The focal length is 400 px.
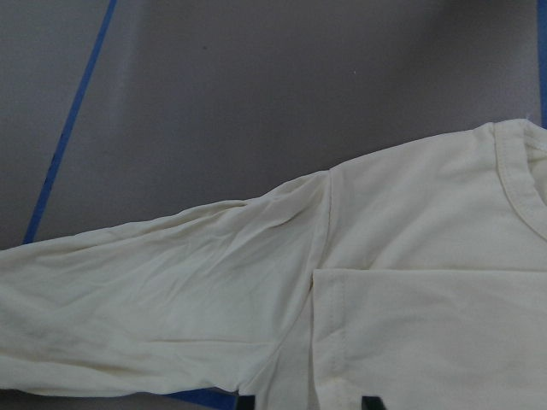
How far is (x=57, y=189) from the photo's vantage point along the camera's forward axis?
0.347 meters

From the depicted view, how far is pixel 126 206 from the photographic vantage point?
326 millimetres

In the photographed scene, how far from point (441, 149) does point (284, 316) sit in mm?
162

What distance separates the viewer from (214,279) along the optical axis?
287mm

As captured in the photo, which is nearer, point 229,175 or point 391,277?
point 391,277

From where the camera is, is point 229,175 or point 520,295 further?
point 229,175

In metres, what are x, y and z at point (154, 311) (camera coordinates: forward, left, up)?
(0.289, 0.088, -0.079)

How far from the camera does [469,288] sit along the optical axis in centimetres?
24.5

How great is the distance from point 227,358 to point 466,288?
0.160 metres

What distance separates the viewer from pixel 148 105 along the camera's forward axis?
356 millimetres

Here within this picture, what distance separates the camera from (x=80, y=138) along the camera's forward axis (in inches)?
14.18

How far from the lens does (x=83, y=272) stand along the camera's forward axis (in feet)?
1.023

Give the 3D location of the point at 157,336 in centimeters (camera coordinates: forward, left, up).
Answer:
(28.2, 8.4, -9.5)

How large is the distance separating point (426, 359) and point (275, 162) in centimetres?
17.1

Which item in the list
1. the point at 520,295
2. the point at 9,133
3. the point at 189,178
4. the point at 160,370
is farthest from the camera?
the point at 9,133

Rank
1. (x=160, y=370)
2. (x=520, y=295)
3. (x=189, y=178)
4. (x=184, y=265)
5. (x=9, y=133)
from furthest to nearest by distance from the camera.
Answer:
(x=9, y=133)
(x=189, y=178)
(x=184, y=265)
(x=160, y=370)
(x=520, y=295)

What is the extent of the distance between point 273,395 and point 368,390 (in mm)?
59

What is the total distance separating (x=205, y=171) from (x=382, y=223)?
144 millimetres

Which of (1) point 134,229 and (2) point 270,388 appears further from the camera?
(1) point 134,229

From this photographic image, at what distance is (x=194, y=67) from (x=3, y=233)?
0.731 feet

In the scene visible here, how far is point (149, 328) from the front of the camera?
0.935ft

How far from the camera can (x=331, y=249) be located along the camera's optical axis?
0.907ft

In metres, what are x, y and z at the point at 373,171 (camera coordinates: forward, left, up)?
(0.287, -0.072, 0.024)
